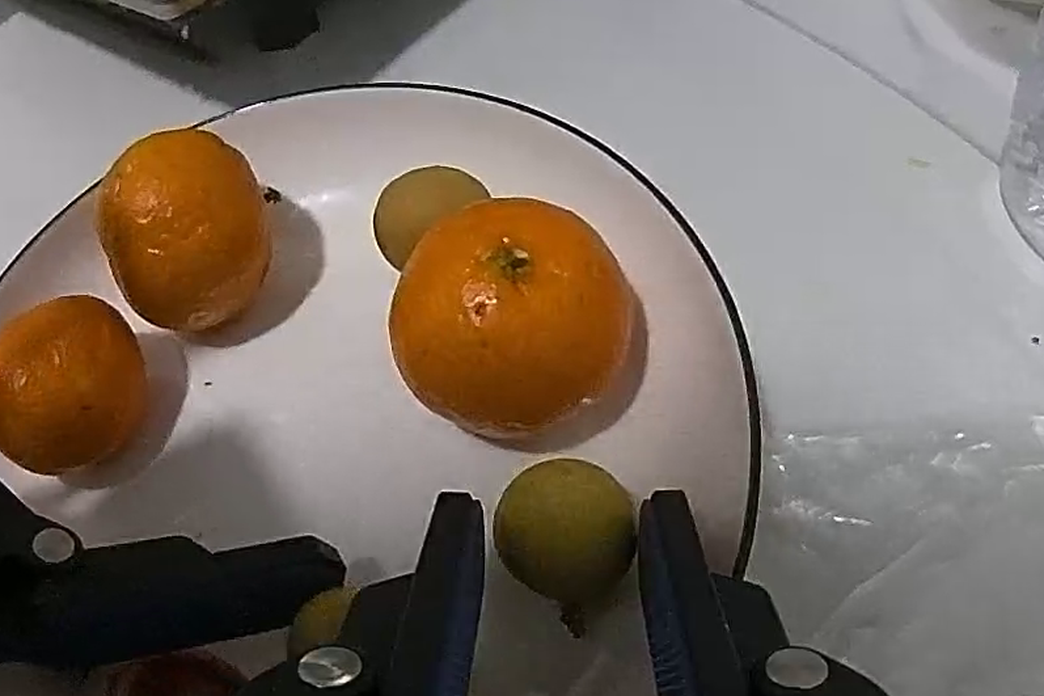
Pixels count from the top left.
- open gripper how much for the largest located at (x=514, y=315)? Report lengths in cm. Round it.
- The largest located at (x=514, y=315) is roughly 4 centimeters across.
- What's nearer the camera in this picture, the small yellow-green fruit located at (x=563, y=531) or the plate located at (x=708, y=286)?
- Of the two, the small yellow-green fruit located at (x=563, y=531) and the plate located at (x=708, y=286), the one nearest the camera is the small yellow-green fruit.
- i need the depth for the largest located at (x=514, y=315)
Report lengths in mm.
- The z-distance from the camera to the largest located at (x=514, y=315) is 131 millimeters.
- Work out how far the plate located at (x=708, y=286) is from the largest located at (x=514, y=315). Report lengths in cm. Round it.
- Taking depth into account, the plate located at (x=708, y=286) and the largest located at (x=514, y=315) are 4 centimeters apart.
